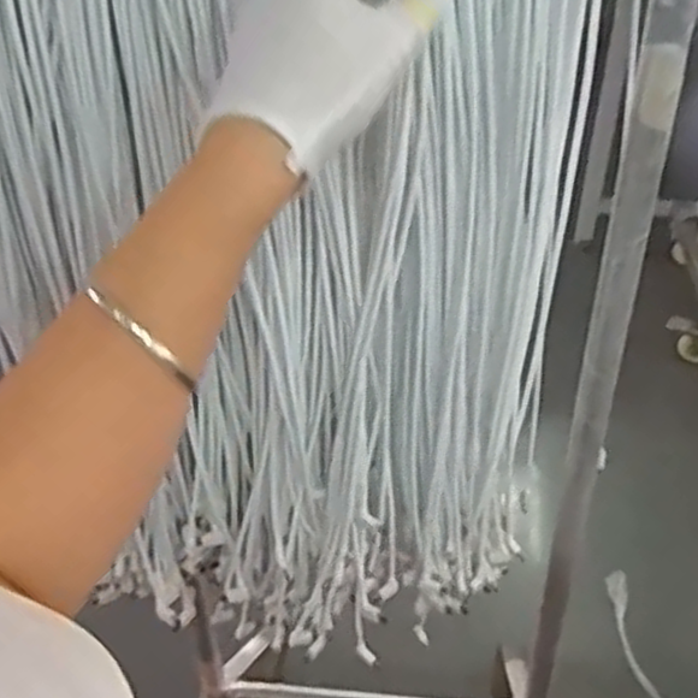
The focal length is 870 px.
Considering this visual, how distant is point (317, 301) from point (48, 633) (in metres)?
0.292

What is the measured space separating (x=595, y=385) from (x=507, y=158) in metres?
0.238

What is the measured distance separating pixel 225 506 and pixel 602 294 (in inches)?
12.44

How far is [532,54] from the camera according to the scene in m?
0.458

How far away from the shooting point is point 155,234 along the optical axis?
339 millimetres

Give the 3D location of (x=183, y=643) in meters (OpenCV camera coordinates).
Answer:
(-0.191, 0.339, 0.987)

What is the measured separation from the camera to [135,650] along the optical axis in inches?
37.96

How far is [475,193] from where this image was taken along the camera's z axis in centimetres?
49.6

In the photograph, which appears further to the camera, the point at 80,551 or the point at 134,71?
the point at 134,71

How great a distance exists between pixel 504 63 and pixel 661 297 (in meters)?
1.854

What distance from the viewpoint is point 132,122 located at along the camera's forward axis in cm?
46.7

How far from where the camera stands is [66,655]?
27.0 centimetres

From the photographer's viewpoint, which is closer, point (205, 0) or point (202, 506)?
point (205, 0)

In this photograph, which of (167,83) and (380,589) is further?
(380,589)

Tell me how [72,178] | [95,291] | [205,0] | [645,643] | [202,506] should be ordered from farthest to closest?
[645,643] → [202,506] → [72,178] → [205,0] → [95,291]

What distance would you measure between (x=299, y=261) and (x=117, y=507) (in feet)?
0.676

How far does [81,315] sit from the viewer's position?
1.114 ft

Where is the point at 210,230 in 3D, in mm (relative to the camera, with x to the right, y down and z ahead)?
(-54, -46, 340)

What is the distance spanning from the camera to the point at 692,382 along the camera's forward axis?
198.8 cm

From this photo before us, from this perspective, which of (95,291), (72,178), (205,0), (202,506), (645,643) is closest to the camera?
(95,291)

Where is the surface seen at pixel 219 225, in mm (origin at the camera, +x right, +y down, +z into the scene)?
(-50, -48, 340)

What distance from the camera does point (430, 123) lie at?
1.510 ft

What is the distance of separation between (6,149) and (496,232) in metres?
0.280
